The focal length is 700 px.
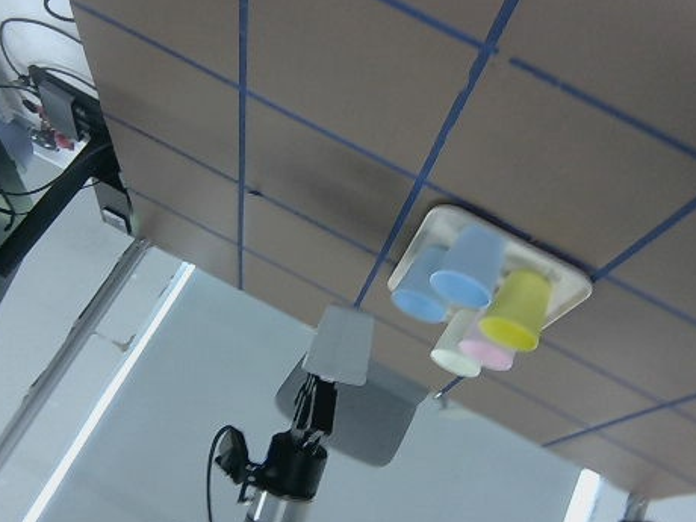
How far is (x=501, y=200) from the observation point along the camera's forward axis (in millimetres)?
801

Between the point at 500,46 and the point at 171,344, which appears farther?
the point at 171,344

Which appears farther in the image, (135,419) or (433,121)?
(135,419)

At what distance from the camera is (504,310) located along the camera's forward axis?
33.93 inches

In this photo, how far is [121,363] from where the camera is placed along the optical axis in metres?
2.481

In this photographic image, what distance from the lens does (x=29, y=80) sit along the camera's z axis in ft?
4.094

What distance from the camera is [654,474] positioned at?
1.296 metres

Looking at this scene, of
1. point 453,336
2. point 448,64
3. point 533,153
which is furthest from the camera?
point 453,336

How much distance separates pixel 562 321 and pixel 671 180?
35.2cm

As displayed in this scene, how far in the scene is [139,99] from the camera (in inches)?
38.91

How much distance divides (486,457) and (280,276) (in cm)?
155.3

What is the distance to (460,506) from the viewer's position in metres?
2.475

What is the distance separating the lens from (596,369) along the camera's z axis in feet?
3.431

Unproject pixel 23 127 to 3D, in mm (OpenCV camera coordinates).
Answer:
(-658, -270, 1435)

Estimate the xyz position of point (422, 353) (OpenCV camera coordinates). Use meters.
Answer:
(0.141, 0.174, 1.323)

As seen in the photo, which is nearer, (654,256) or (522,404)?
(654,256)

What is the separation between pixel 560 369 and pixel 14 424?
3.212ft

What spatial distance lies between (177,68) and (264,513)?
0.562 metres

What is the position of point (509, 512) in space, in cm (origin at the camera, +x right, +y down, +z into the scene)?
(57.8, 90.1, 249.5)

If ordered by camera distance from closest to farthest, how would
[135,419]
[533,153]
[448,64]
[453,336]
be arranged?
[448,64] → [533,153] → [453,336] → [135,419]

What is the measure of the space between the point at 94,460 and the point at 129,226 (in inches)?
48.22

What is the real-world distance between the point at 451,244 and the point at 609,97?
0.353m

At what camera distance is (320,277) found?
1.239 metres
